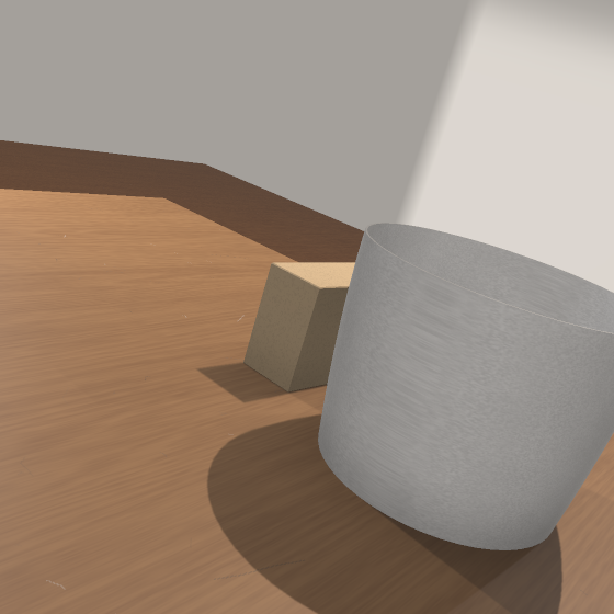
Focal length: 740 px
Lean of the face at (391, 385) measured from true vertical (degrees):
5
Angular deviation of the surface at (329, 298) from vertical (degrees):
0
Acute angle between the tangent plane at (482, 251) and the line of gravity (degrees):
1
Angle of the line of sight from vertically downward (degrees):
73
